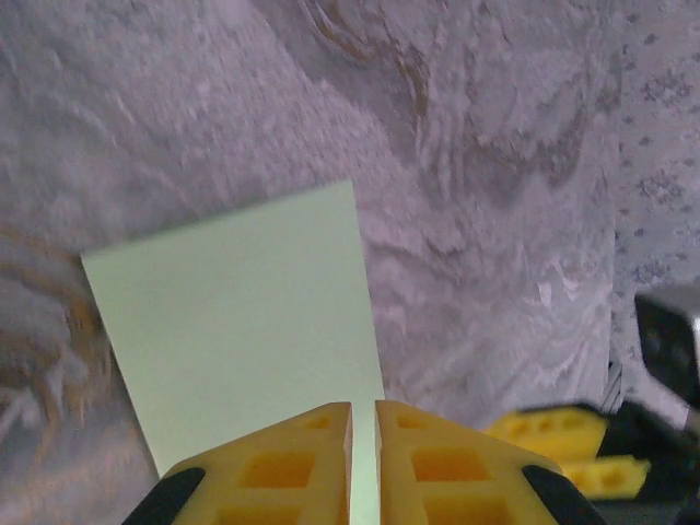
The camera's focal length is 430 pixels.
Is the green paper at <236, 314> less than 5 inches from where the fingers end?
A. Yes
B. No
Answer: A
